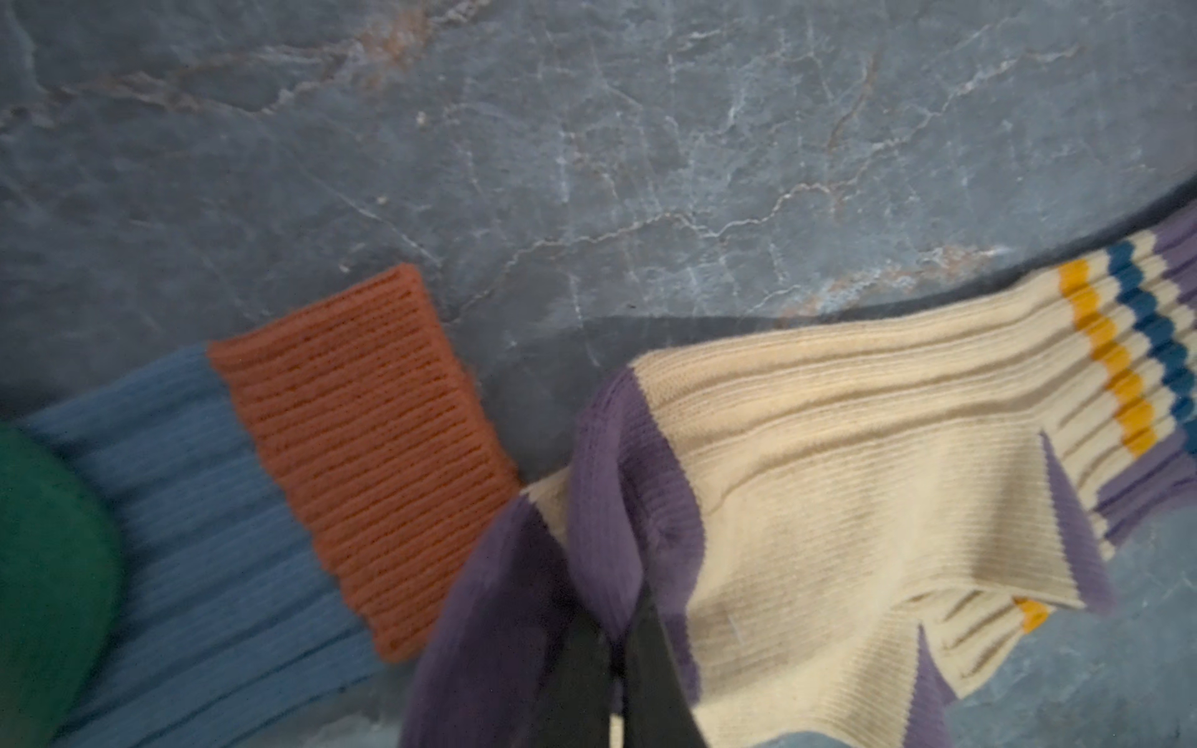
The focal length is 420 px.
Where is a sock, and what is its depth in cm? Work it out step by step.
Position in the image: (297, 469)
Endpoints: (175, 354), (323, 695)
Apparent size = √((323 − 175)² + (695 − 354)²) = 372 px
Real size ≈ 7.2 cm
Depth = focal length × real size / apparent size = 420 × 7.2 / 372 = 8.1 cm
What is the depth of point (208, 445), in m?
0.083
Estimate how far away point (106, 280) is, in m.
0.079
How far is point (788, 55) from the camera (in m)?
0.113
